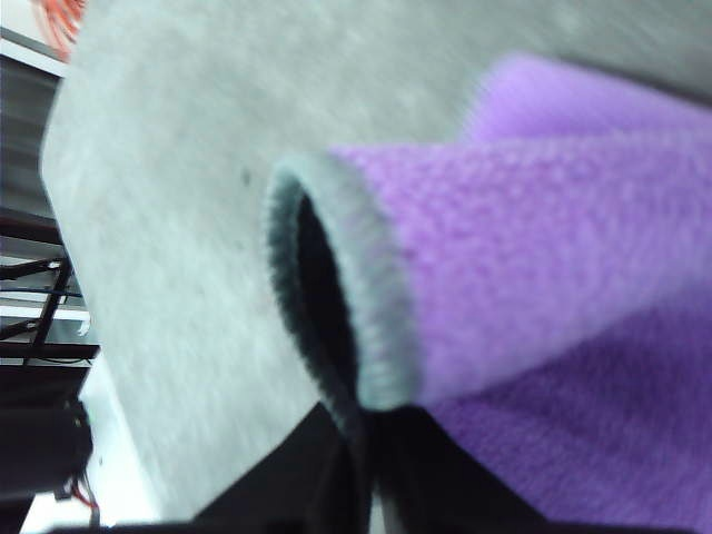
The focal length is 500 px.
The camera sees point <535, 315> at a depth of 10.1 centimeters.
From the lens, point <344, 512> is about 8.9 centimeters away.
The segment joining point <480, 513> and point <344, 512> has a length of 3.0 centimeters.
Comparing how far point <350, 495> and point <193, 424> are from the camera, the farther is point <193, 424>.
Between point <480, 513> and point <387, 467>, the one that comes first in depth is point <480, 513>.
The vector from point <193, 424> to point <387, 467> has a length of 21.7 centimeters.
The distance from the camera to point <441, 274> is 9.1 centimeters.
